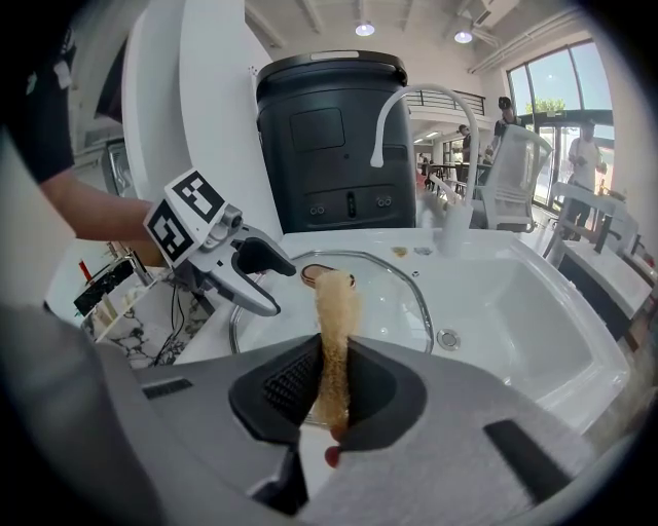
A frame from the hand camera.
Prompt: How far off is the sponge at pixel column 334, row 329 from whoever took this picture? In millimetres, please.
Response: 91

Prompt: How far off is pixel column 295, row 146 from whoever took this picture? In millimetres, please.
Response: 413

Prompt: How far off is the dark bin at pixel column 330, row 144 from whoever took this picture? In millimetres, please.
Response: 411

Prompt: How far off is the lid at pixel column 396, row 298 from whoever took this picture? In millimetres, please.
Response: 259

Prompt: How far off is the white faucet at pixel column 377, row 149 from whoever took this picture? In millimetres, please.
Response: 300

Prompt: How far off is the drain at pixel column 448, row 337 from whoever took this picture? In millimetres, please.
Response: 258

